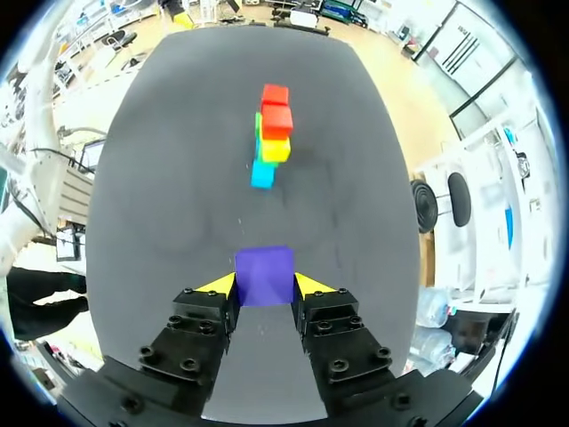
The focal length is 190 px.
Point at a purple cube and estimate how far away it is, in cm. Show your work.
Position in the image: (264, 269)
Opposite edges: (235, 278), (293, 274)
Span in pixels = √((293 − 235)² + (278 − 274)²) = 58 px
Physical span ≈ 3.4 cm
Distance from the camera = focal length × physical span / span in pixels = 190 × 3.4 / 58 = 11.1 cm
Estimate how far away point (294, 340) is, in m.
0.242
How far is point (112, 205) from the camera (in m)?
0.247
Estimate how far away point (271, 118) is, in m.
0.184
